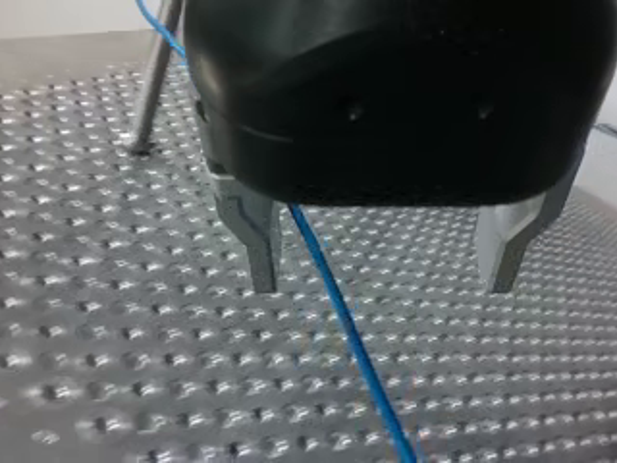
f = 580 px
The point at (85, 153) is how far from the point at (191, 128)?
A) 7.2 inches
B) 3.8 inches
B

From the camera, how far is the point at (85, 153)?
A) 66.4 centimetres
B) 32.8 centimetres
B

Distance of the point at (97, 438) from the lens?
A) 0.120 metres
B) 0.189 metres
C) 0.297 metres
B

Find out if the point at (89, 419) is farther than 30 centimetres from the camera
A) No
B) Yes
A

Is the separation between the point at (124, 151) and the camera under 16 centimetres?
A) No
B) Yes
A

